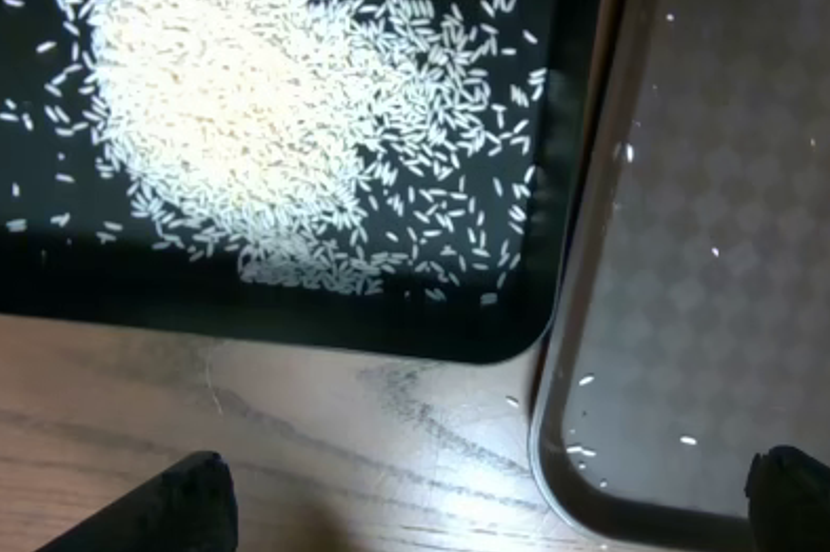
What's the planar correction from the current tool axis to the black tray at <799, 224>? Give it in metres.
0.123 to the right, 0.038 down
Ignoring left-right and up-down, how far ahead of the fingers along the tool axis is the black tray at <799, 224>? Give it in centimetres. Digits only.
17.3
